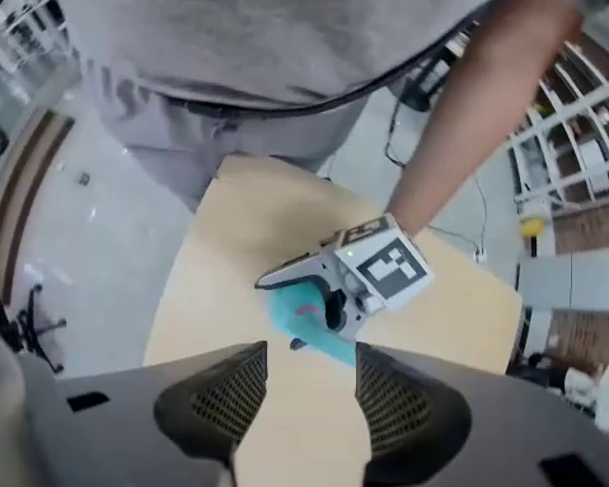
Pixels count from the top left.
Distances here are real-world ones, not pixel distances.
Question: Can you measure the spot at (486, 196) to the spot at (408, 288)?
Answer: The distance of the spot at (486, 196) from the spot at (408, 288) is about 2518 mm.

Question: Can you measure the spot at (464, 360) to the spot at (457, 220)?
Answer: The distance of the spot at (464, 360) from the spot at (457, 220) is about 1551 mm.

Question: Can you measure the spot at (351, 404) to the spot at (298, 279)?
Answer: The distance of the spot at (351, 404) from the spot at (298, 279) is about 324 mm.

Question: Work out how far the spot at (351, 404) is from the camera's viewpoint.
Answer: Seen from the camera, the spot at (351, 404) lies at a depth of 332 mm.

